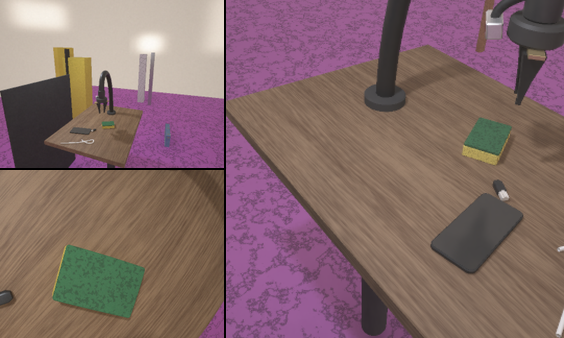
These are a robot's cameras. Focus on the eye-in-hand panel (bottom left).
The vector from the sponge at pixel 97,282 to the spot at pixel 3,295 has a length of 11.5 centimeters.
The vector from the spot at pixel 97,231 to the spot at pixel 115,243 has a length of 2.8 centimeters.
The vector from the spot at pixel 157,327 to the spot at pixel 56,244 has a length of 19.8 centimeters.
In this image, the spot at pixel 167,248 is behind the sponge at pixel 97,282 by roughly 6.4 centimeters.
Of the spot at pixel 3,295 and the spot at pixel 56,244, the one sitting further away is the spot at pixel 56,244.
The spot at pixel 115,243 is at a depth of 25.1 centimeters.
The camera's distance to the spot at pixel 97,231 comes out to 24.4 centimeters.
